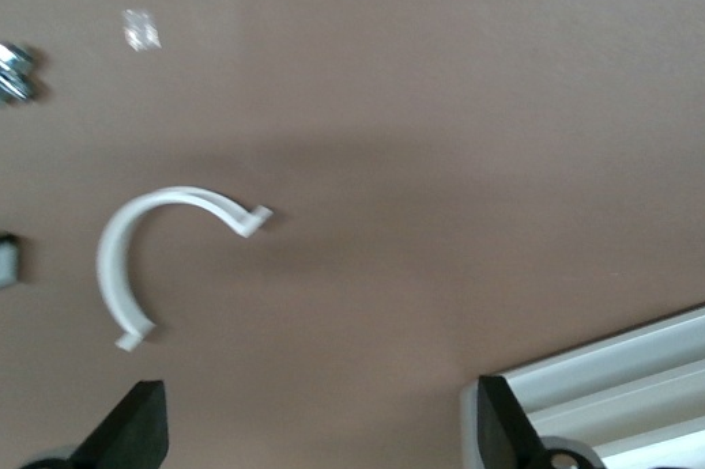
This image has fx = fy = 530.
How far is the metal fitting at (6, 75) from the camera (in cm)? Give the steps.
True size ≈ 5.4 cm
Edges: (6, 44), (6, 103)
Apparent size = 103 − 44 = 59 px
Distance = focal length × true size ÷ apparent size = 530 × 5.4 ÷ 59 = 48.5 cm
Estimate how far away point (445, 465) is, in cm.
50.3
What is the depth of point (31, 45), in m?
0.470
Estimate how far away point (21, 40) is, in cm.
47.0
